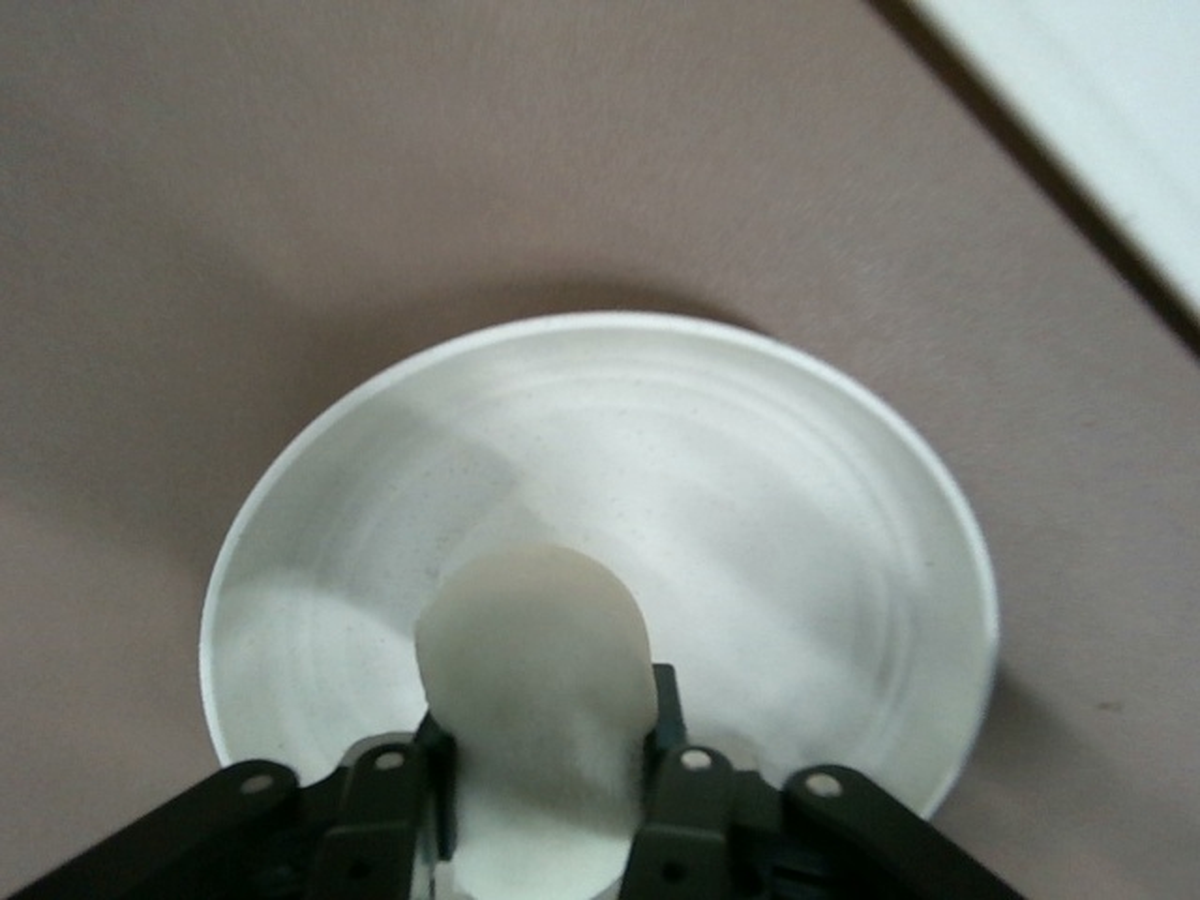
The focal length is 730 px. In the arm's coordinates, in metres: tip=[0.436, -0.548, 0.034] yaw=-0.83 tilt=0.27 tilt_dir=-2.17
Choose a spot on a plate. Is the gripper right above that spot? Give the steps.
Plate: pixel (794, 542)
Going straight down, the gripper lands at: (560, 732)
Offset right in the image ~ 0.062 m
Offset up in the image ~ 0.028 m
Image right, in the arm's axes = (cos(yaw), sin(yaw)) = (cos(-0.83), sin(-0.83)) = (0.675, -0.738)
Image up, in the arm's axes = (-sin(yaw), cos(yaw)) = (0.738, 0.675)
Move = offset right * image right + offset up * image up = 0.062 * (0.675, -0.738) + 0.028 * (0.738, 0.675) = (0.063, -0.027) m
Target = tip + move = (0.436, -0.548) + (0.063, -0.027) = (0.499, -0.575) m
Distance to move = sqrt(0.063**2 + (-0.027)**2) = 0.069 m
Lined up (within 0.02 m)? 0.069 >= 0.02, so no
